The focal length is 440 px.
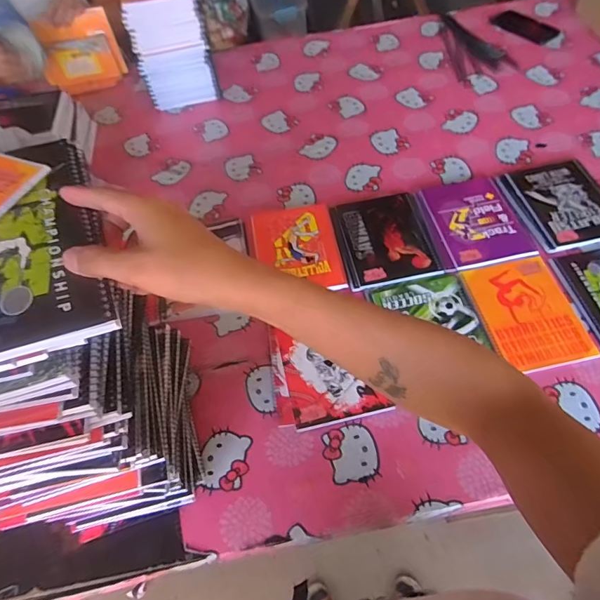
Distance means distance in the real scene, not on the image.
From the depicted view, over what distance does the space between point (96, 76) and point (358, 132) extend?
2.372 ft

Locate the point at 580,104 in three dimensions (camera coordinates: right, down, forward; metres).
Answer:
(0.634, -0.439, 0.996)

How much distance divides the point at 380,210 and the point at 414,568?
1106 mm

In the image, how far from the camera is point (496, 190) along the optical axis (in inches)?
33.80

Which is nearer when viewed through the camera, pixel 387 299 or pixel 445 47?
pixel 387 299

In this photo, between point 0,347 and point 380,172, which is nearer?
point 0,347

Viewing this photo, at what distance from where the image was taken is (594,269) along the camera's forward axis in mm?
740

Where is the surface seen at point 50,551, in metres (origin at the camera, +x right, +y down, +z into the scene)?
(-0.329, 0.332, 0.576)

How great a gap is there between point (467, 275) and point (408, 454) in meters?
0.33

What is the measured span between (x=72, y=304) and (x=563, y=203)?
2.812 ft

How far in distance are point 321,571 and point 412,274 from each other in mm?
1033

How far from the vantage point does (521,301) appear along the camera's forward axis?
715 mm

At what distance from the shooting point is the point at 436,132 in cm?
98.4

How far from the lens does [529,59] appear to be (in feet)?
3.60

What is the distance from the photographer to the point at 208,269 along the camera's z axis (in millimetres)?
296

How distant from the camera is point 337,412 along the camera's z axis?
63.3cm

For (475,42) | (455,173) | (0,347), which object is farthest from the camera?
(475,42)

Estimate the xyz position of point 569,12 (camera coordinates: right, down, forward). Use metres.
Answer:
(0.723, -0.768, 1.194)

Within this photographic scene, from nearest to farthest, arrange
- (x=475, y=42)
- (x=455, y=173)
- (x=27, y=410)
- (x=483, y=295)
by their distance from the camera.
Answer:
(x=27, y=410)
(x=483, y=295)
(x=455, y=173)
(x=475, y=42)

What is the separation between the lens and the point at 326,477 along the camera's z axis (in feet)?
1.94

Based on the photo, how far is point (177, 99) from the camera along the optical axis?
1095 millimetres

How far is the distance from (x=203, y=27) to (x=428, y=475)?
101.7cm

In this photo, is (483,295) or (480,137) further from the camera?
(480,137)
